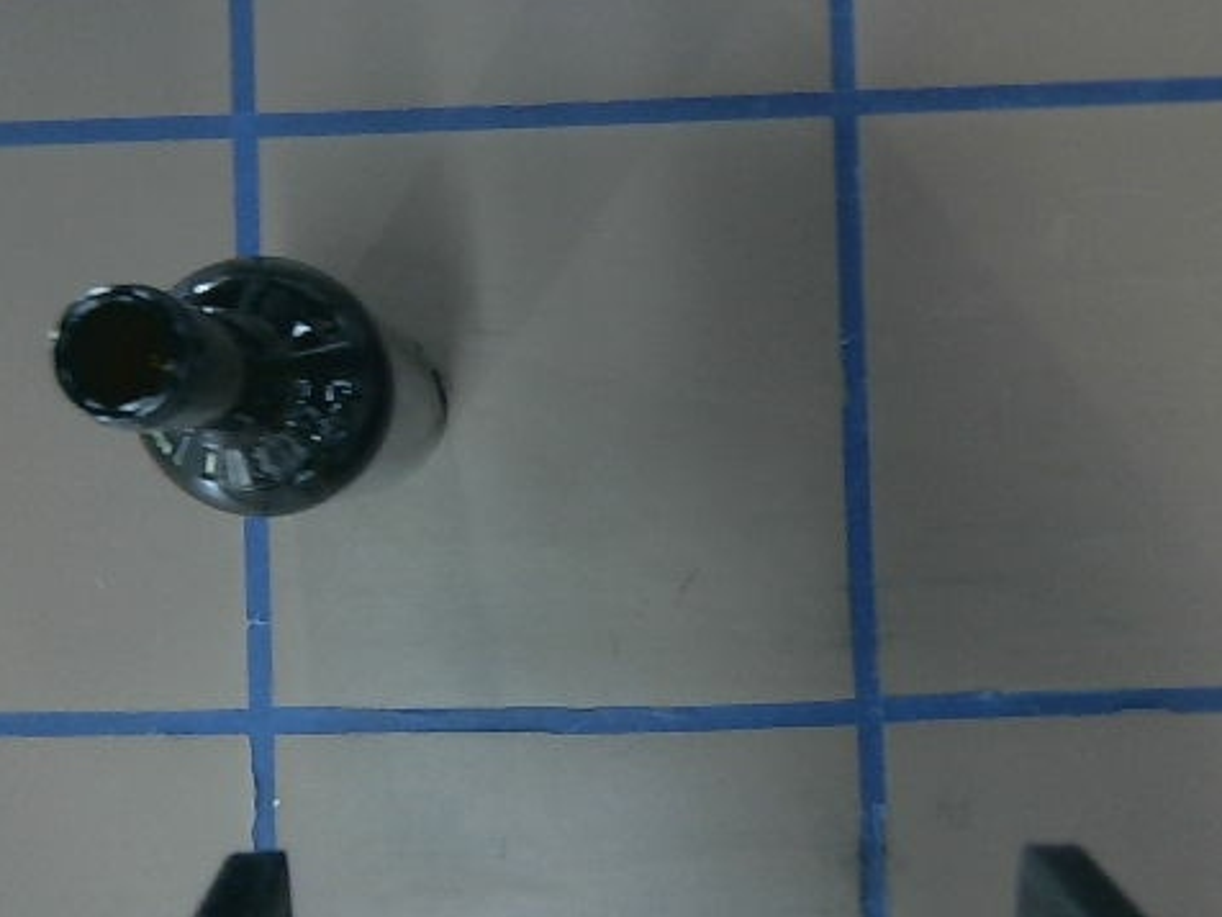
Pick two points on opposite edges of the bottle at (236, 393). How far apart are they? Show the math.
Actual size ~ 6.9 cm
Endpoints: (171, 476), (328, 276)
Size in pixels = sqrt((328 - 171)**2 + (476 - 276)**2) = 254 px
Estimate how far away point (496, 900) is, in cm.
47.5
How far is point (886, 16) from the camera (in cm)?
47.2
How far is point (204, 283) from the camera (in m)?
0.32
